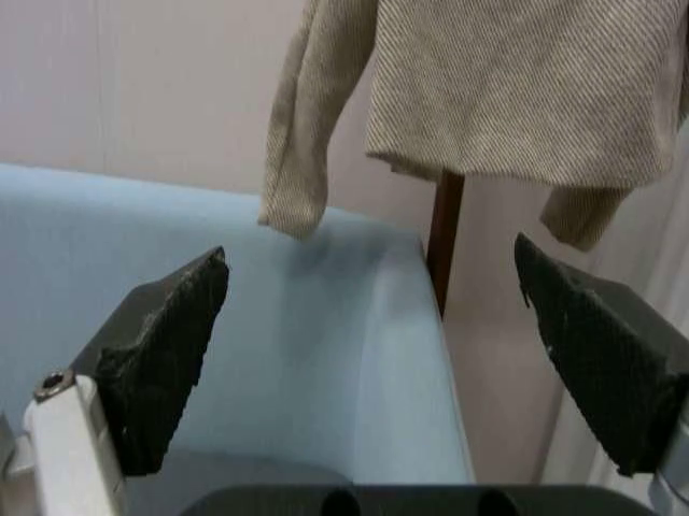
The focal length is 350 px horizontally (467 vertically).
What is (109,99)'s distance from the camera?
72.3cm

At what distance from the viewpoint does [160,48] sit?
27.78 inches

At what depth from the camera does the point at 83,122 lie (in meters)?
0.729

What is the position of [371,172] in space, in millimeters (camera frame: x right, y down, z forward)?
(65, -137, 738)

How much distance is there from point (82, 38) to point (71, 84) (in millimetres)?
73

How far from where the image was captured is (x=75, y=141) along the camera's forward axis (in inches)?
28.94

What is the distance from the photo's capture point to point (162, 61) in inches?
27.96

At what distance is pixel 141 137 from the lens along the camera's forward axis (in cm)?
74.2

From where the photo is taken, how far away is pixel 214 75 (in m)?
0.713

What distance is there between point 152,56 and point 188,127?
0.402ft

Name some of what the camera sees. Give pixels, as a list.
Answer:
- dark rack post (440,242)

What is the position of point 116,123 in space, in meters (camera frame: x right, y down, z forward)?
(-0.474, -0.216, 0.734)

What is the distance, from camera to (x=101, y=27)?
697 mm

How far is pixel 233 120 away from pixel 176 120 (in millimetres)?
122

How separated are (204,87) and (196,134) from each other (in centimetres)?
7.5
